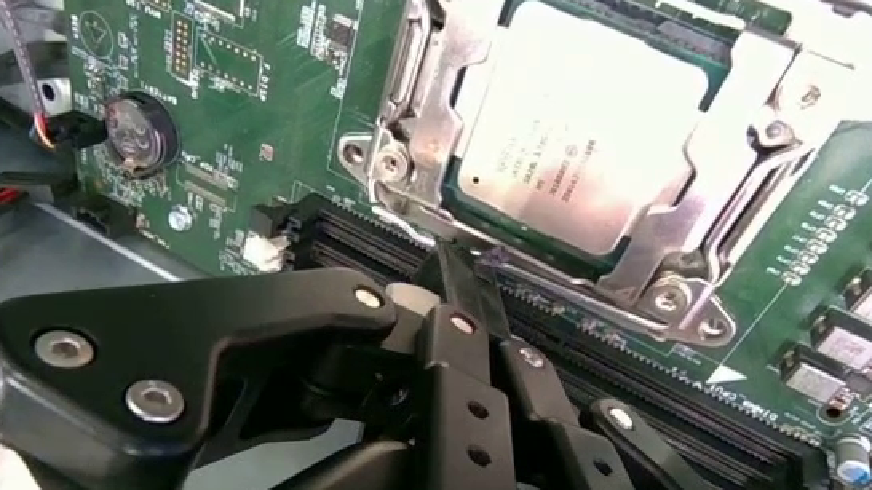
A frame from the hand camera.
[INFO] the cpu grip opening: 1.7 in
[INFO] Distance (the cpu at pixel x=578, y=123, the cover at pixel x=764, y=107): 1.3 in
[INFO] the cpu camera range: 4.9 in
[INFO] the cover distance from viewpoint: 4.3 in
